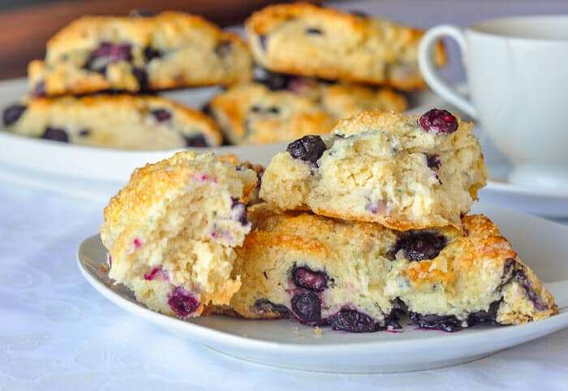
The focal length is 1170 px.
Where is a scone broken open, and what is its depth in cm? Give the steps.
Position in the image: (178, 231)
Edge pixels: (148, 306), (213, 153)
Span in pixels = sqrt((213 - 148)**2 + (306 - 153)**2) = 166 px
Real span ~ 4.3 cm
Distance from the camera = focal length * real span / span in pixels = 1170 * 4.3 / 166 = 30.3 cm
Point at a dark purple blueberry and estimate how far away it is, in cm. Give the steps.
Position in the image: (419, 245)
Edge pixels: (389, 251), (445, 242)
Span in pixels = sqrt((445 - 389)**2 + (251 - 242)**2) = 57 px
Real span ~ 1.5 cm
Distance from the camera = focal length * real span / span in pixels = 1170 * 1.5 / 57 = 30.8 cm
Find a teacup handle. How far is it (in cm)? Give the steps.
Position in the image: (433, 70)
Edge pixels: (432, 27), (471, 117)
Span in pixels = sqrt((471 - 432)**2 + (117 - 27)**2) = 98 px
Real span ~ 4.0 cm
Distance from the camera = focal length * real span / span in pixels = 1170 * 4.0 / 98 = 47.8 cm
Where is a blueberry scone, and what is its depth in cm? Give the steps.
Position in the image: (382, 274)
Edge pixels: (234, 267), (548, 291)
Span in pixels = sqrt((548 - 234)**2 + (291 - 267)**2) = 315 px
Real span ~ 8.3 cm
Distance from the camera = focal length * real span / span in pixels = 1170 * 8.3 / 315 = 30.8 cm
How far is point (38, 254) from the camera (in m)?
0.383
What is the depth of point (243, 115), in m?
0.501
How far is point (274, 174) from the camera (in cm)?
31.3
